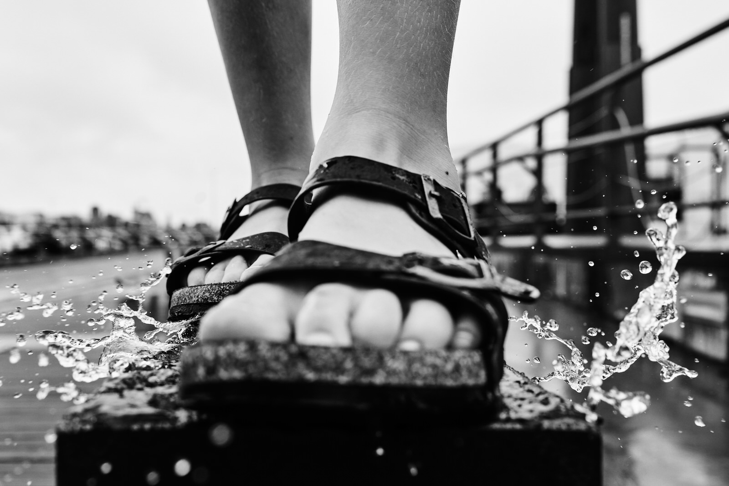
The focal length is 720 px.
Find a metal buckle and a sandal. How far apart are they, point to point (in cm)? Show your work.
Metal buckle: at (437, 208), depth ≈ 28.4 cm
Sandal: at (370, 366), depth ≈ 20.5 cm
Gap in the image plane ≈ 5.6 cm
Depth gap = 28.4 - 20.5 = 7.9 cm
Total distance = √(gap in the image plane² + depth gap²) = √(5.6² + 7.9²) = 9.7 cm
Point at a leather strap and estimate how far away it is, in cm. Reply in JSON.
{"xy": [398, 188], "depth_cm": 28.0}
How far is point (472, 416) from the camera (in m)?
0.219
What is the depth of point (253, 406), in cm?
20.5
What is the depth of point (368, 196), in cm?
28.6
